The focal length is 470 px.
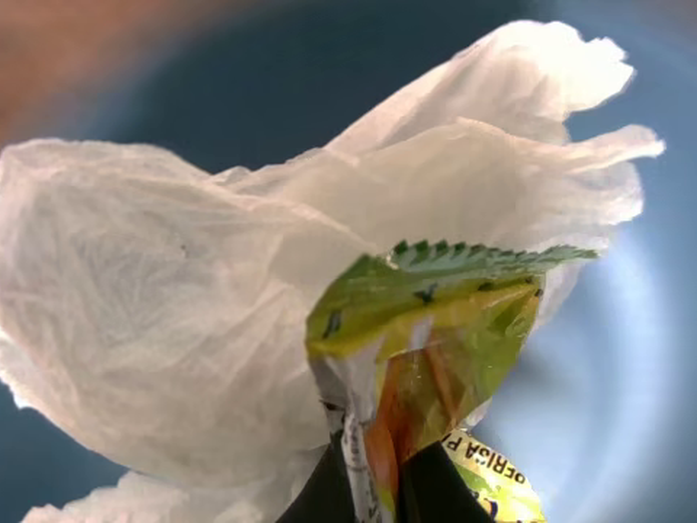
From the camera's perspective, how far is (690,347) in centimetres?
11.9

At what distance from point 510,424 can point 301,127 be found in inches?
4.22

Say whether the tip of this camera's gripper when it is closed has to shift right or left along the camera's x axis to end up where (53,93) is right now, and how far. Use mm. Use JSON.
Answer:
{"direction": "left", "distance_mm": 94}

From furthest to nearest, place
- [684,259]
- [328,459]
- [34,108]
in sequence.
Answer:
[34,108] > [684,259] > [328,459]

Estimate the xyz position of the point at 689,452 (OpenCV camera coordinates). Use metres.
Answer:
(0.093, 0.052, 0.121)

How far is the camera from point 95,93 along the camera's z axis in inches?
5.71

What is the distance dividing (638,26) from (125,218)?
0.136 metres

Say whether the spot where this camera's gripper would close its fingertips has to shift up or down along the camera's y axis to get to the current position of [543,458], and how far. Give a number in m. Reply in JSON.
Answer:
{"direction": "down", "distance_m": 0.025}

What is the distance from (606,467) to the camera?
13.3 centimetres

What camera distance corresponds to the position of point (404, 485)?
0.211 ft

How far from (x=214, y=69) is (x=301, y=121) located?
0.098 ft

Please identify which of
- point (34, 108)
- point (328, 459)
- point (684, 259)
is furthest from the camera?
point (34, 108)

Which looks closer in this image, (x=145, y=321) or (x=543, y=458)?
(x=145, y=321)

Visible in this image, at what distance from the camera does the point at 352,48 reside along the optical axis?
5.34 inches

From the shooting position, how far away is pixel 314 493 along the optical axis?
0.201 feet

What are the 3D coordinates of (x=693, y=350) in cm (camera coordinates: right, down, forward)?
(9.2, 2.4, 11.9)

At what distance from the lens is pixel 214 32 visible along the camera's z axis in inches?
5.51

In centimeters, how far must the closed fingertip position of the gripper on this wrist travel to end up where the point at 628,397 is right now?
8.2

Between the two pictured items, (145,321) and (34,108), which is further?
(34,108)

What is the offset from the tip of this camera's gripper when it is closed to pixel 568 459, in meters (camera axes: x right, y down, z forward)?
(0.060, 0.025, 0.040)

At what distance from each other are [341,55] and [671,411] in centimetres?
13.7

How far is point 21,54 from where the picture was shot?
147 millimetres

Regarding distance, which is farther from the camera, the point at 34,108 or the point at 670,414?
the point at 34,108

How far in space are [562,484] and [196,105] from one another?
157 mm

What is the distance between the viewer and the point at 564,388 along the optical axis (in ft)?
0.437

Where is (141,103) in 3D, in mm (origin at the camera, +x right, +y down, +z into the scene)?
(-61, -47, 144)
